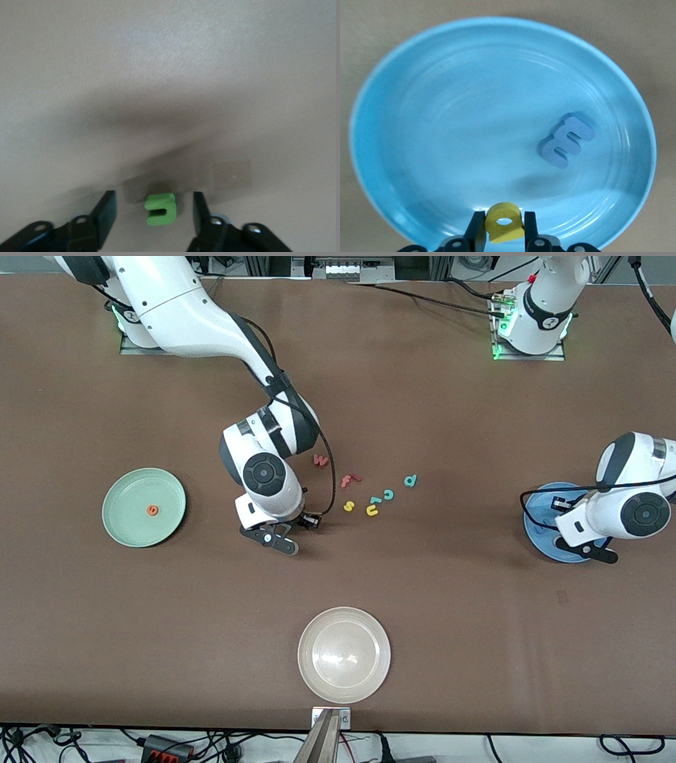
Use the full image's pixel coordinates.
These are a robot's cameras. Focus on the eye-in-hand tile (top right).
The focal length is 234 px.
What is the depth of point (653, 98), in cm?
15.1
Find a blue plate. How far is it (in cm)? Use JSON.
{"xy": [445, 140], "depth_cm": 16.7}
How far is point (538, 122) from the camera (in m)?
0.159
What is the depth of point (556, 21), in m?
0.133
